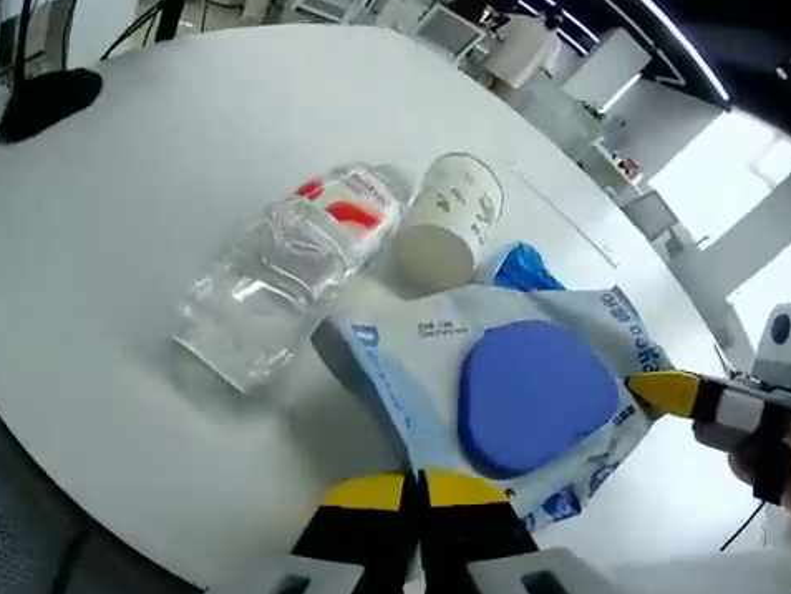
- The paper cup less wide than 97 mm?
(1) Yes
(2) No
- (1) Yes
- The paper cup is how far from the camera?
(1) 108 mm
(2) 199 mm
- (2) 199 mm
